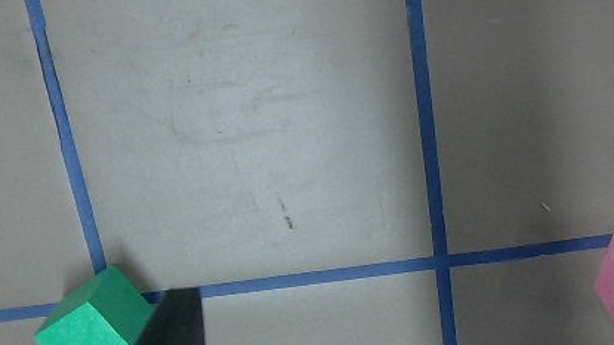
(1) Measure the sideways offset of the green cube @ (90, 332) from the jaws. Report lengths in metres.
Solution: 0.190 to the left
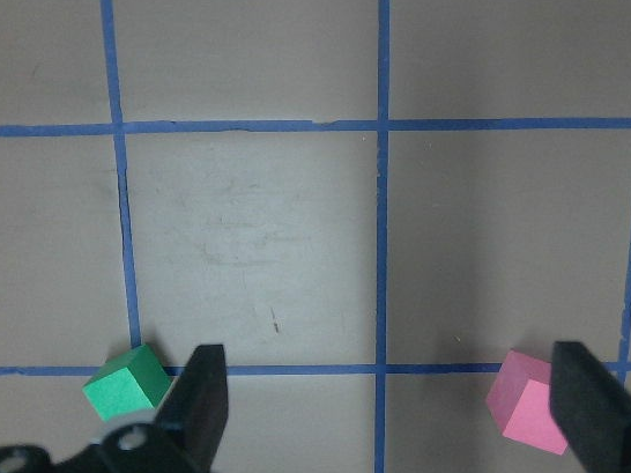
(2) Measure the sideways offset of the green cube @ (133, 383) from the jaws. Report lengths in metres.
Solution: 0.209 to the left
